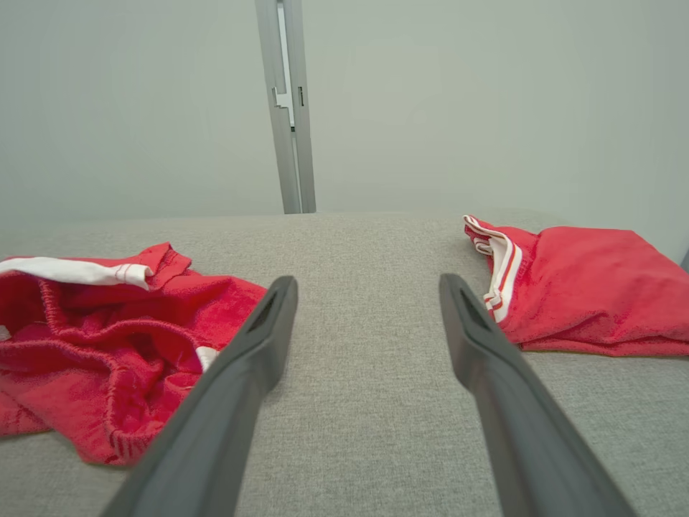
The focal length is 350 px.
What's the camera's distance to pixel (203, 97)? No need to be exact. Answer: 68 centimeters.
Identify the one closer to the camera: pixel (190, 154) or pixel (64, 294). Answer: Pixel (64, 294).
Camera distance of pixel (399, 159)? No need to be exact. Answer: 75 centimeters.
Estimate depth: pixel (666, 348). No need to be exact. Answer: 25 centimeters.
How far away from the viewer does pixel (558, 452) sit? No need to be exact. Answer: 6 centimeters.
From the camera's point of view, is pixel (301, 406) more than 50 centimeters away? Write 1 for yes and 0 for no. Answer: 0
